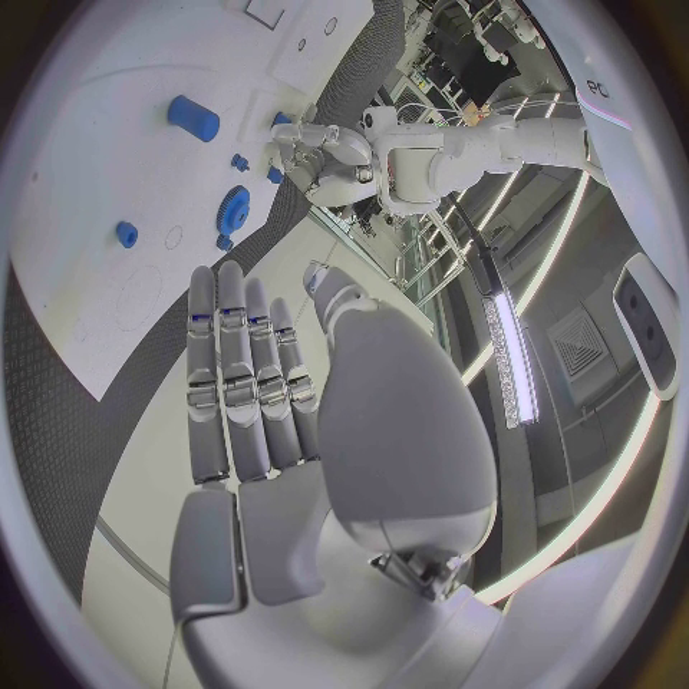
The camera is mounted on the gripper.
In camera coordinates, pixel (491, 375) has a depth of 78.1 inches.
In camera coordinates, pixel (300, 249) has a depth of 46.7 inches.
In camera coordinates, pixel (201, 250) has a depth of 8.7 inches.
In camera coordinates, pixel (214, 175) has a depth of 6.2 inches.
